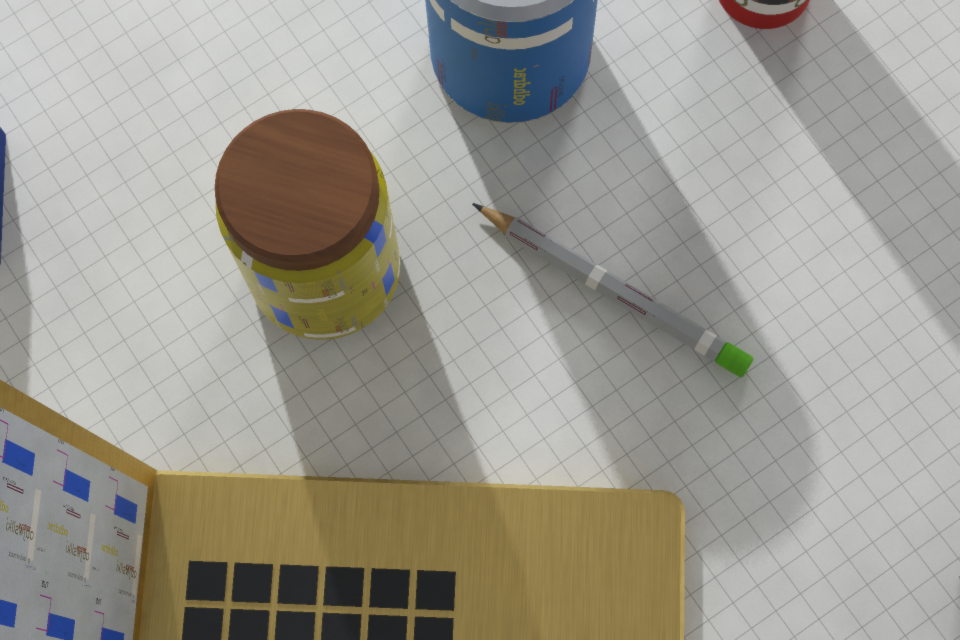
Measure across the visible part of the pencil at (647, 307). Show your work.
Real span ≈ 14.1 cm
Endpoints: (473, 203), (747, 367)
Span in the image = sqrt((747 - 473)^2 + (367 - 203)^2) = 319 px
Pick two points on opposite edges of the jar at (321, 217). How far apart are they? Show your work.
Real span ≈ 6.6 cm
Endpoints: (235, 261), (386, 185)
Span in the image = sqrt((386 - 235)^2 + (261 - 185)^2) = 169 px
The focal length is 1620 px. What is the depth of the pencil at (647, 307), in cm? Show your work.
Distance = focal length * real span / span in the image = 1620 * 14.1 / 319 = 71.6 cm
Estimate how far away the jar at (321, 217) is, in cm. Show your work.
Distance = focal length * real span / span in the image = 1620 * 6.6 / 169 = 63.3 cm
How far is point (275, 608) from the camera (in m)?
0.669
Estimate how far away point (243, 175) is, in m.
0.618
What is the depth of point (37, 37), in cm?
75.5
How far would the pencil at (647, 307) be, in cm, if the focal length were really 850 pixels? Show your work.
Distance = focal length * real span / span in the image = 850 * 14.1 / 319 = 37.6 cm
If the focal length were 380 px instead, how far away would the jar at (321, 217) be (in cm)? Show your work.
Distance = focal length * real span / span in the image = 380 * 6.6 / 169 = 14.8 cm
